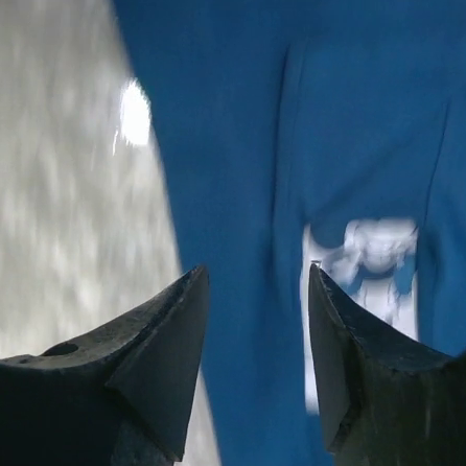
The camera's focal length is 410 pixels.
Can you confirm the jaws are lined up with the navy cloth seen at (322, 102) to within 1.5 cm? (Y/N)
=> N
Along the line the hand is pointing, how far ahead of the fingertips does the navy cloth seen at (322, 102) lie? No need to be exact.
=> 12 cm
